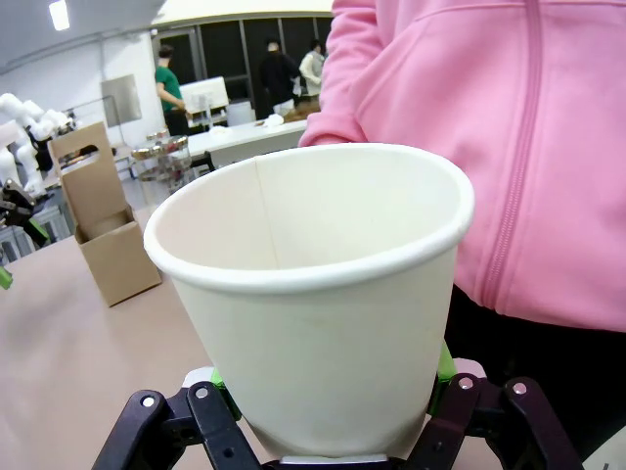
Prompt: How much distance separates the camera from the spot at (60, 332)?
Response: approximately 14.3 in

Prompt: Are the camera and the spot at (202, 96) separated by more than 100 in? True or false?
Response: true

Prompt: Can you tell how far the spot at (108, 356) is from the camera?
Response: approximately 12.7 in

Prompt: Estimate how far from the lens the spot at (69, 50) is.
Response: approximately 171.2 in

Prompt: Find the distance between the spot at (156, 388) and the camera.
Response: approximately 11.0 in

